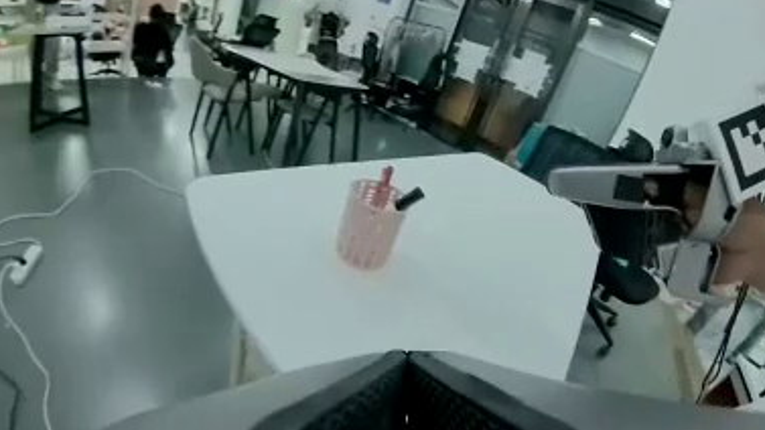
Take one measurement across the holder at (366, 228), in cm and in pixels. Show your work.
Physical size: about 7.4 cm
Opposite edges: (344, 218), (397, 232)
Apparent size = sqrt((397 - 344)^2 + (232 - 218)^2) = 55 px
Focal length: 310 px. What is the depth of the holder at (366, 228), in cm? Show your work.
Depth = focal length * physical size / apparent size = 310 * 7.4 / 55 = 41.7 cm
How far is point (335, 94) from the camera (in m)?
1.987
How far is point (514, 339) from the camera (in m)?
0.387
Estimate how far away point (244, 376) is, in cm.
73.4
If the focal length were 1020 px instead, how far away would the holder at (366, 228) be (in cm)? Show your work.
Depth = focal length * physical size / apparent size = 1020 * 7.4 / 55 = 137.2 cm
